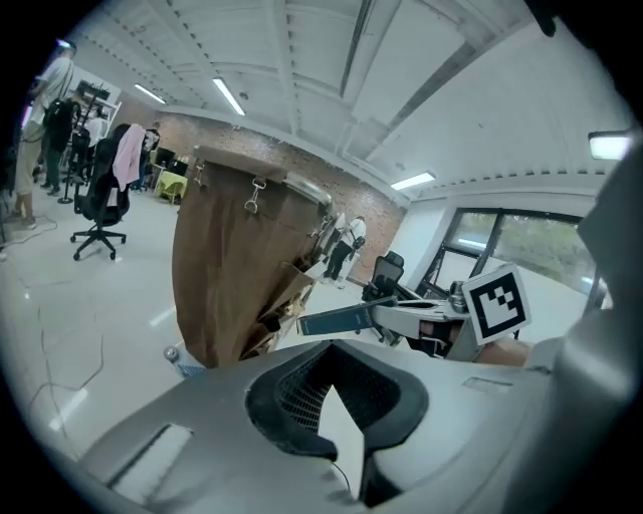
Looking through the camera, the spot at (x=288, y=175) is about 24 centimetres away.
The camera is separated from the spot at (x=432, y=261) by 262 centimetres.
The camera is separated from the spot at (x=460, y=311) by 13 centimetres.
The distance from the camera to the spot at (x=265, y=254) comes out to 28 centimetres.
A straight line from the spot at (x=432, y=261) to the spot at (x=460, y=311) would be 319 centimetres long.
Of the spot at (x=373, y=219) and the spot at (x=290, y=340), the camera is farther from the spot at (x=373, y=219).
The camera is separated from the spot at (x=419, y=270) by 266 centimetres.
